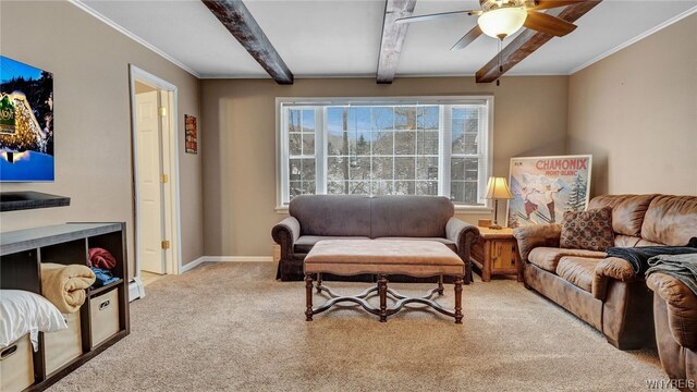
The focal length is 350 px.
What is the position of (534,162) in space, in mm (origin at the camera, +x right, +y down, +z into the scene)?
(2203, -394, 4121)

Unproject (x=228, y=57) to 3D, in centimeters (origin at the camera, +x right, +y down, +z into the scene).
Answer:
(-132, -152, 381)

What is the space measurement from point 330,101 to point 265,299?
263 centimetres

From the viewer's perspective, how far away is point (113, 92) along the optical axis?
3021 millimetres

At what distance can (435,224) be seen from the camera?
405 cm

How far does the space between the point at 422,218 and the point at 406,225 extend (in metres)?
0.20

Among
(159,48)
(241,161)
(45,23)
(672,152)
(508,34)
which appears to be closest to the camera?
(508,34)

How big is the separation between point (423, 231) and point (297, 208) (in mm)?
1505

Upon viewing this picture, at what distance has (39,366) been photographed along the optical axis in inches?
70.4

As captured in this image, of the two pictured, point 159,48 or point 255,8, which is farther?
point 159,48

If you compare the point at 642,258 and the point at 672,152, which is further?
the point at 672,152

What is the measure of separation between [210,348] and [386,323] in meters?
1.21

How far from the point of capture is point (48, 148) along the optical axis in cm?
231

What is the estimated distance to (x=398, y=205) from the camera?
415 centimetres

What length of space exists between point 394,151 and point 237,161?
2.08 meters

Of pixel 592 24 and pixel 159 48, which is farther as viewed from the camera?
pixel 159 48

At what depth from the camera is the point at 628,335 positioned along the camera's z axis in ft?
7.13

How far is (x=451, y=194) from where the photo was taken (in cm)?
459

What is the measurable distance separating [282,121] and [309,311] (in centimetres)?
276

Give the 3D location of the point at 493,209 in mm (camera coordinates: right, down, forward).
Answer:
(1862, 174, 4449)

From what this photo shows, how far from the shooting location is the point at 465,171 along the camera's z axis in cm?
459

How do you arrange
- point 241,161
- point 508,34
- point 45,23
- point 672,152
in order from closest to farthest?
point 508,34 → point 45,23 → point 672,152 → point 241,161

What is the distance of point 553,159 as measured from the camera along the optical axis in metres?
3.96
